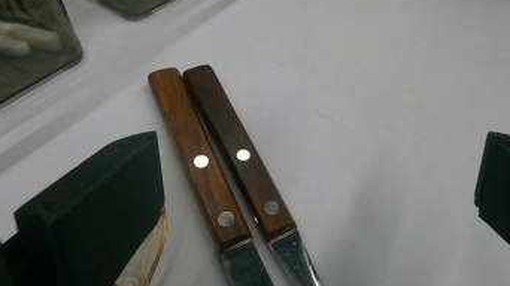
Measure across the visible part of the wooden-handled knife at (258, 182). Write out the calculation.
Physical size ≈ 1.3 cm
Edge pixels: (241, 192), (270, 176)
Size in the image = sqrt((270 - 241)^2 + (192 - 176)^2) = 33 px
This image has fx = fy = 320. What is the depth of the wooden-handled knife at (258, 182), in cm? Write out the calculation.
Depth = focal length * physical size / size in the image = 320 * 1.3 / 33 = 12.6 cm
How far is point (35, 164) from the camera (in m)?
0.137
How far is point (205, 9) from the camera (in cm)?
22.1
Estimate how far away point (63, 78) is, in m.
0.168
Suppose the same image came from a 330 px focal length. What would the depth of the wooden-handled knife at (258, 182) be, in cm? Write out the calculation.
Depth = focal length * physical size / size in the image = 330 * 1.3 / 33 = 13.0 cm
